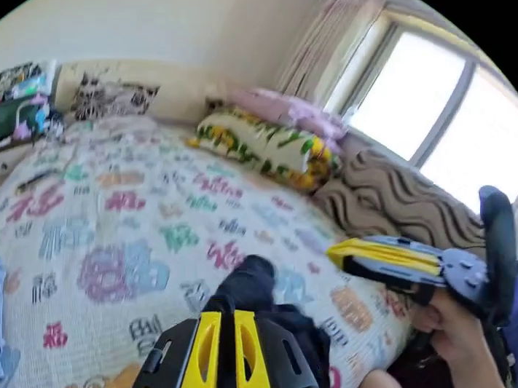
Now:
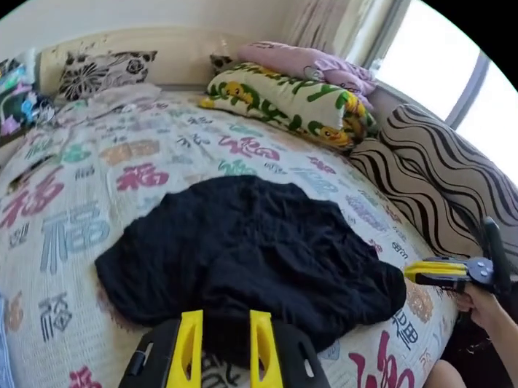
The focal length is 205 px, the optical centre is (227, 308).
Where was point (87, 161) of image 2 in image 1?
[85, 182]
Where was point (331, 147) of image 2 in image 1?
[298, 188]
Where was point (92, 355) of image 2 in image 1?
[67, 318]
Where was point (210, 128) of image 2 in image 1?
[189, 166]
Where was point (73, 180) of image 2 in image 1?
[71, 195]
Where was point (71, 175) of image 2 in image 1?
[71, 190]
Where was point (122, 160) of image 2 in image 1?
[113, 185]
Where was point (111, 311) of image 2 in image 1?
[85, 290]
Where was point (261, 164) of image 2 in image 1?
[223, 201]
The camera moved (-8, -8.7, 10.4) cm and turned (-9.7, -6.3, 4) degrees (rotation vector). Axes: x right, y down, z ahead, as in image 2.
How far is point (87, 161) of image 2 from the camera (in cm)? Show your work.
Same point in image 1: (85, 182)
Lens distortion: too large to triangulate
Depth ≈ 45.4 cm
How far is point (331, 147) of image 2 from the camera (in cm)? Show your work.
Same point in image 1: (298, 188)
Lens distortion: too large to triangulate
Depth ≈ 86.6 cm
